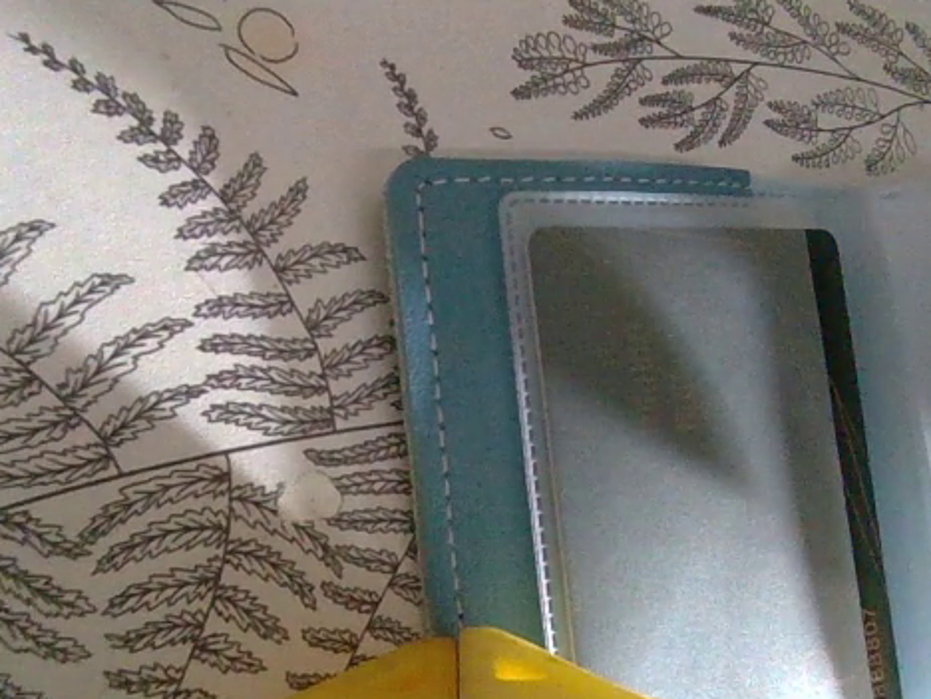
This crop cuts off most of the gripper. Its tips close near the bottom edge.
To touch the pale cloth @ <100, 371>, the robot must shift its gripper 4.0 cm left, 3.7 cm up and 0.8 cm forward.
